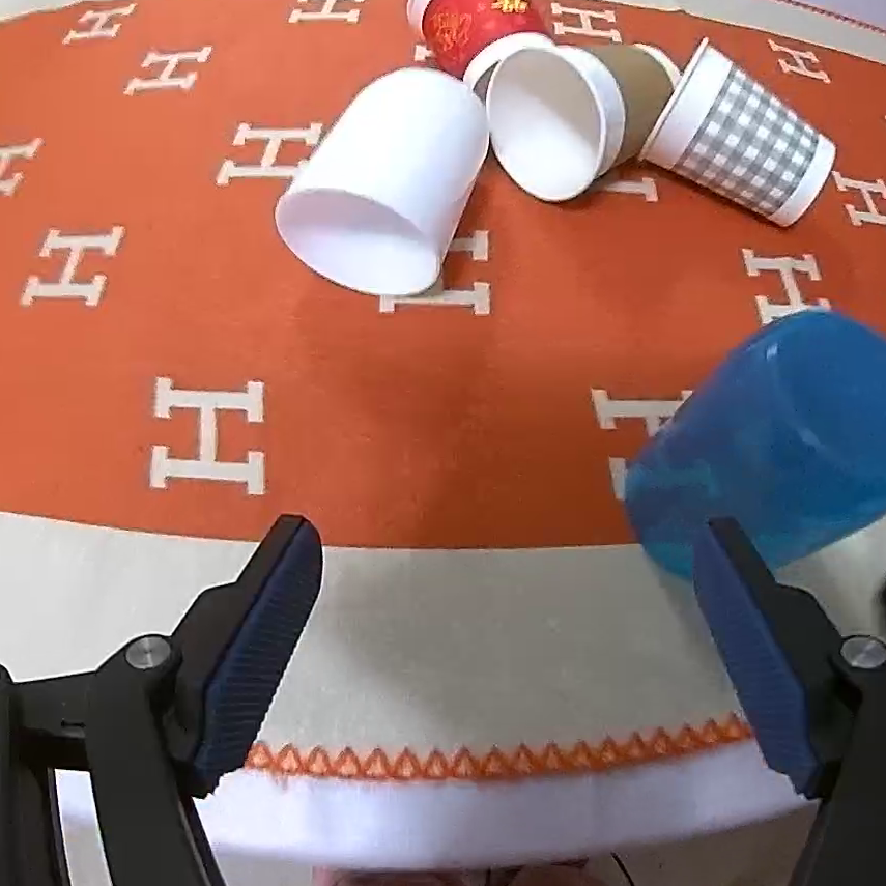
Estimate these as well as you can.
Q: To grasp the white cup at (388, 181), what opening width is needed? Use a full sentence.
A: The estimated width of the white cup at (388, 181) is 6.5 centimeters.
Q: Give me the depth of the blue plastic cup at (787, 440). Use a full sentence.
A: The camera is separated from the blue plastic cup at (787, 440) by 15.0 centimeters.
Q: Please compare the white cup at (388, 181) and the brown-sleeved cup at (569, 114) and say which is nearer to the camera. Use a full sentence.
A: Measured from the camera, the closer of the white cup at (388, 181) and the brown-sleeved cup at (569, 114) is the white cup.
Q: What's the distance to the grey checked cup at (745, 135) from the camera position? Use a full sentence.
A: The grey checked cup at (745, 135) has a depth from the camera of 28.6 centimeters.
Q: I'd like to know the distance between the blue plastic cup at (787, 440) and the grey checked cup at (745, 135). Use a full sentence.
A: The 3D distance between the blue plastic cup at (787, 440) and the grey checked cup at (745, 135) comes to 19.2 centimeters.
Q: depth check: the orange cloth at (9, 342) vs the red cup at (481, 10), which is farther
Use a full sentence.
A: Between the orange cloth at (9, 342) and the red cup at (481, 10), the one lying at greater depth is the red cup.
